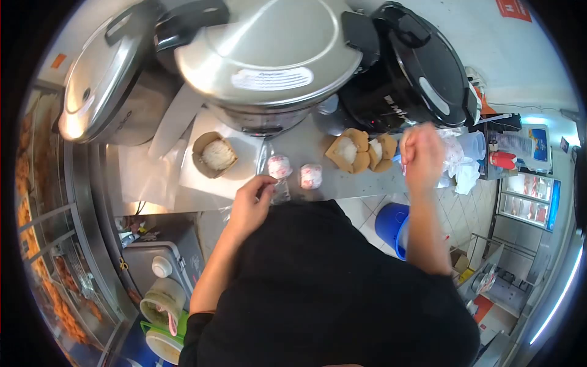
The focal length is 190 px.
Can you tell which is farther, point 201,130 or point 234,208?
point 201,130

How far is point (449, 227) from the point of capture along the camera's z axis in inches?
84.33

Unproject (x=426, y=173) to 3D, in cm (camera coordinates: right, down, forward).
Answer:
(18.4, -2.6, 23.5)

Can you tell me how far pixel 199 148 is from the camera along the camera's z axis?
0.48 metres

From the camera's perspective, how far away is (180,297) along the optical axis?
0.54 meters

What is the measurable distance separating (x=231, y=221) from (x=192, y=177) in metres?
0.31

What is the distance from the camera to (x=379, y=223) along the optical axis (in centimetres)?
181.4

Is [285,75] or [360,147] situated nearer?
[285,75]

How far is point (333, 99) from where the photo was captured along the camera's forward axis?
2.078ft

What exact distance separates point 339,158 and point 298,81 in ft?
1.33

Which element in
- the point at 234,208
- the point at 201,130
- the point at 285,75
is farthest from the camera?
the point at 201,130

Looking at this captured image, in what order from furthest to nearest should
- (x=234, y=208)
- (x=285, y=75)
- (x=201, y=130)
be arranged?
(x=201, y=130) > (x=234, y=208) > (x=285, y=75)

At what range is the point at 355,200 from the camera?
1.55 metres

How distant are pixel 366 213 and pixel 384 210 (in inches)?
9.47

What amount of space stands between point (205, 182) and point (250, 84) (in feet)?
1.43

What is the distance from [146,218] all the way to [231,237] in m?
1.45

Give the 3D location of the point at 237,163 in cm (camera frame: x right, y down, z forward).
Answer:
(-21.4, -8.9, 59.0)

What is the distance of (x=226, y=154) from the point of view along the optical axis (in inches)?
21.43

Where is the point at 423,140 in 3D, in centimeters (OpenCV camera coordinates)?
(16.6, -6.9, 21.5)

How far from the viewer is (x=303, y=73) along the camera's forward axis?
258mm

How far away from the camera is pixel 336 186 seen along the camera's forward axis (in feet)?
2.33

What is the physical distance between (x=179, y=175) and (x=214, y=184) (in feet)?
0.46
